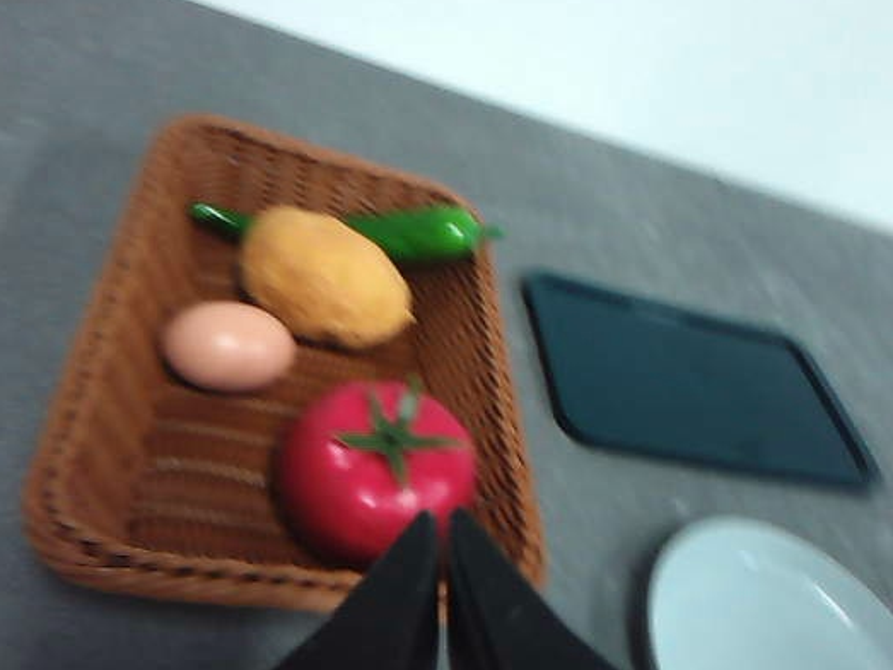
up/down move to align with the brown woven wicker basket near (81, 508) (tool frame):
down 3.0 in
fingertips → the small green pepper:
13.3 in
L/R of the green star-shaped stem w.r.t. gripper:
left
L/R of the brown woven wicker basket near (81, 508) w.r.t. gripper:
left
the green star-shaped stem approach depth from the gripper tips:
6.8 in
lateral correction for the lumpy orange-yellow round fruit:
left
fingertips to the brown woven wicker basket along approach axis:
5.1 in
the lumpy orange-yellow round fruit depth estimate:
15.3 in
